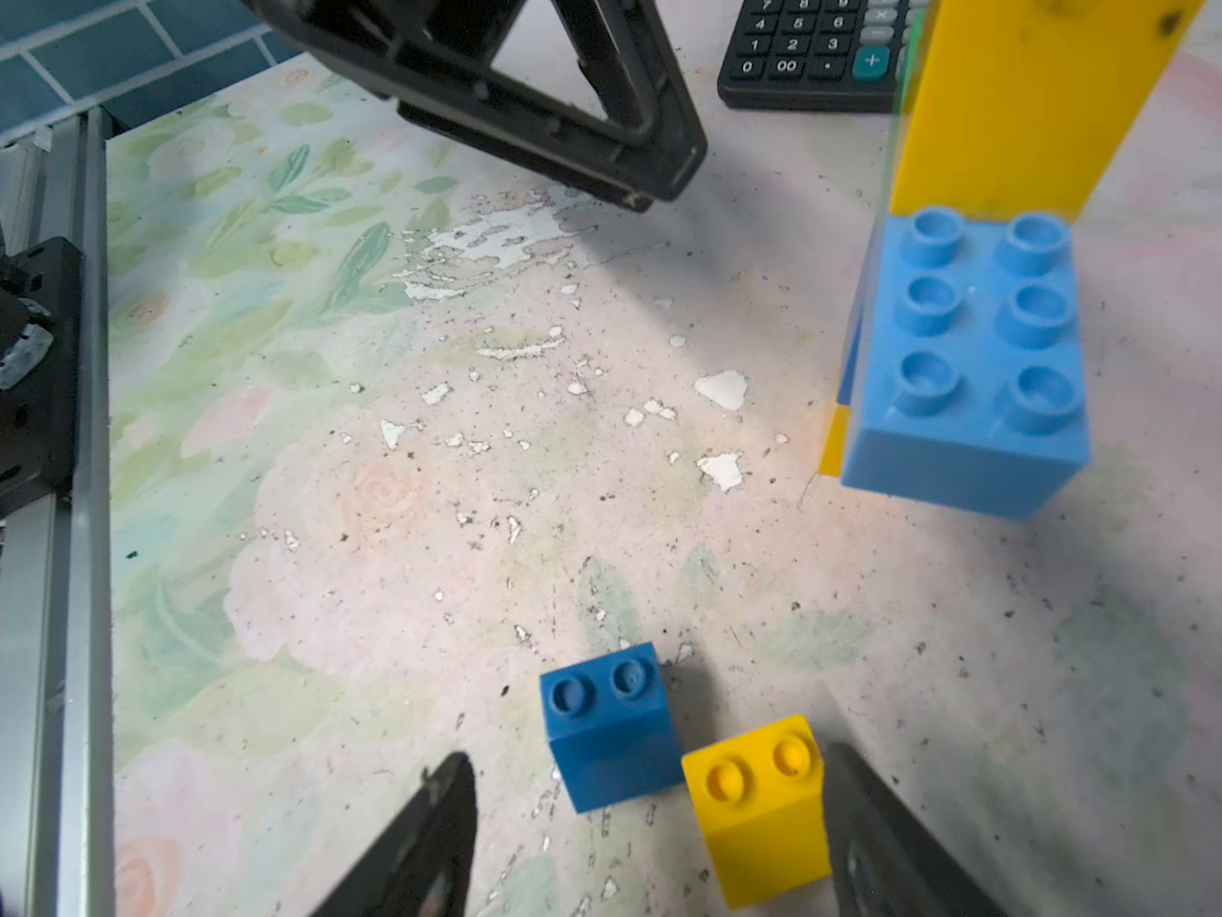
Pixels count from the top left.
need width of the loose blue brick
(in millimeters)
31 millimetres.
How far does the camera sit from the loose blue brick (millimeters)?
130 millimetres.
